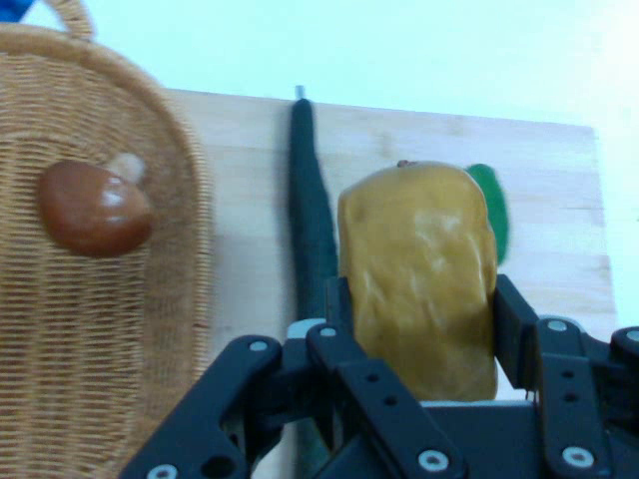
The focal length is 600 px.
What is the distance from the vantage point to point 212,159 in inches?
18.59

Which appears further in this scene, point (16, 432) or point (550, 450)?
point (16, 432)

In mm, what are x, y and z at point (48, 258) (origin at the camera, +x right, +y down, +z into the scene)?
(-189, 14, 424)

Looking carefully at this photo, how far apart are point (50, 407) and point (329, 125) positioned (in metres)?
0.29

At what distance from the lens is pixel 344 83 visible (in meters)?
0.52

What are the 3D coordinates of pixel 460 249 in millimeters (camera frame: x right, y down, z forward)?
(41, 3, 178)

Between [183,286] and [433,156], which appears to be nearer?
[183,286]

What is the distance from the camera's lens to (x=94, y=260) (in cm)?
42.7

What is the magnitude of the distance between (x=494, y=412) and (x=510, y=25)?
527mm

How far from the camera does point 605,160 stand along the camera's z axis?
53.4cm

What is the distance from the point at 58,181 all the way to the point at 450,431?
335 mm

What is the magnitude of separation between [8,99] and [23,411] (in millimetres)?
218

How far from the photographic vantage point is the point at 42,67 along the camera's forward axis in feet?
1.40

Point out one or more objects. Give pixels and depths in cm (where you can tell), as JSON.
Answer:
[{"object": "cucumber", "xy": [312, 235], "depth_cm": 43.9}, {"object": "green pepper", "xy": [491, 205]}, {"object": "yellow-brown bell pepper", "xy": [419, 270], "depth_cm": 17.5}, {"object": "basket", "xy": [101, 379], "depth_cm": 40.6}, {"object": "board", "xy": [251, 200], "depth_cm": 46.7}, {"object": "mushroom", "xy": [95, 209], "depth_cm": 37.9}]

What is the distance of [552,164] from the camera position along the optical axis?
1.713ft

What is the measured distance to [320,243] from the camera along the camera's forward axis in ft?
1.44

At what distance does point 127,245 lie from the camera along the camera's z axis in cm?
39.5

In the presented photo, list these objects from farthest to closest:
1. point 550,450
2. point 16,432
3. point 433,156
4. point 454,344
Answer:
1. point 433,156
2. point 16,432
3. point 454,344
4. point 550,450
